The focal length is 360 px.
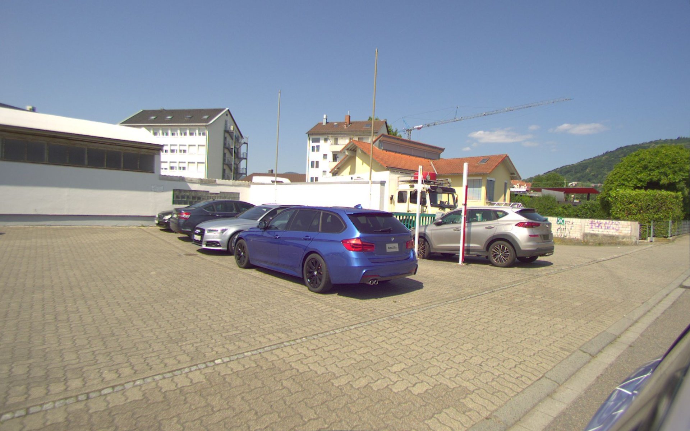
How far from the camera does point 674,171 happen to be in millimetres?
21366

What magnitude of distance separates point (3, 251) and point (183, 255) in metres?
3.90

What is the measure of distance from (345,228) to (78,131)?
14258 millimetres

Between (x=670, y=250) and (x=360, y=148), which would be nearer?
(x=670, y=250)

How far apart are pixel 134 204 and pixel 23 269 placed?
957 cm

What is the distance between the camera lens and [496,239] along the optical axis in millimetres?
9926

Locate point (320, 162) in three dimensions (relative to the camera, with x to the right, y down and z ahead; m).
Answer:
(-3.53, -8.27, 62.20)

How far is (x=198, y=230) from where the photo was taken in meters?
10.1

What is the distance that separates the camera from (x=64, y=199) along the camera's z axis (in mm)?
14088

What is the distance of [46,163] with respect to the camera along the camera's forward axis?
45.1 feet

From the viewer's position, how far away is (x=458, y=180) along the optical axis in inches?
1561

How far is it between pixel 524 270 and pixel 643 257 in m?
7.02

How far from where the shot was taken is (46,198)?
541 inches

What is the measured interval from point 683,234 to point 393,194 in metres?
19.4

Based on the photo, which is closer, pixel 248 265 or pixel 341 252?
pixel 341 252

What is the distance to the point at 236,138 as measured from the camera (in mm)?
73752

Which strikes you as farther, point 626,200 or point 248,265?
point 626,200

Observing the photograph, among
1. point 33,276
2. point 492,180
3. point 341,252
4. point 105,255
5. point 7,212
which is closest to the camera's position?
point 341,252

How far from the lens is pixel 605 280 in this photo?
780cm

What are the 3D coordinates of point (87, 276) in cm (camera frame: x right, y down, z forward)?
(-457, 113, 645)

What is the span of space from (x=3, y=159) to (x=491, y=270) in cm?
1669

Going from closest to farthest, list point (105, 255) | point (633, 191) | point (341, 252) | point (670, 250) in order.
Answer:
1. point (341, 252)
2. point (105, 255)
3. point (670, 250)
4. point (633, 191)

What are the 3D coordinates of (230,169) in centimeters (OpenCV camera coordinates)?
(-2278, -838, 7430)
